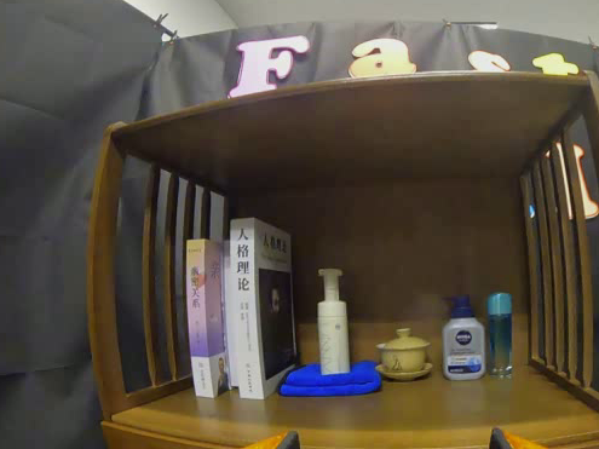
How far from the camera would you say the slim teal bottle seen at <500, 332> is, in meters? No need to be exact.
0.49 m.

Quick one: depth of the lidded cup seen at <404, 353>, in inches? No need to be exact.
21 in.

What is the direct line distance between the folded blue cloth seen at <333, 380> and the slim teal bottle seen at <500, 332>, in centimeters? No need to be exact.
25 cm.

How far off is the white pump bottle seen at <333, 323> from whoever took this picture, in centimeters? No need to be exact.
56 cm.

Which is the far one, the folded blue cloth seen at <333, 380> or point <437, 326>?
Point <437, 326>.

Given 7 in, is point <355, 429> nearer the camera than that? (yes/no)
No.

